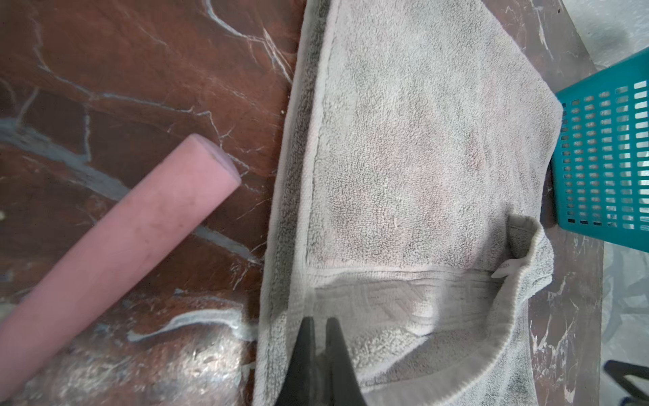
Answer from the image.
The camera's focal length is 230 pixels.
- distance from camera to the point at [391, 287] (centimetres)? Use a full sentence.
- The point at [391, 287] appears at a camera distance of 15.2 cm.
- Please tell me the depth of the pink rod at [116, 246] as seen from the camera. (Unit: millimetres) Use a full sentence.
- From where the picture was taken, the pink rod at [116, 246] is about 76 mm away.
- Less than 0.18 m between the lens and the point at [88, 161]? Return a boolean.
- True
